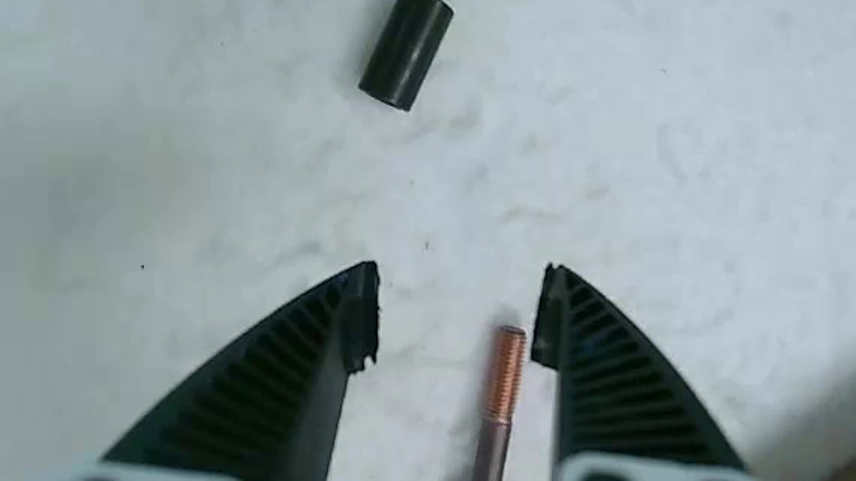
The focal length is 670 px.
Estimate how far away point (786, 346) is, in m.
0.232
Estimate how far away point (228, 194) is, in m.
0.213
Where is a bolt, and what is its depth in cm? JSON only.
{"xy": [490, 447], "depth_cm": 21.8}
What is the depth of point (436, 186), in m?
0.218
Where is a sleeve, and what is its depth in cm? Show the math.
Location: (408, 47)
Edges: (380, 36), (432, 60)
Size in the image = √((432 - 380)² + (60 - 36)²) = 57 px
Physical size ≈ 1.7 cm
Depth = focal length × physical size / size in the image = 670 × 1.7 / 57 = 20.0 cm
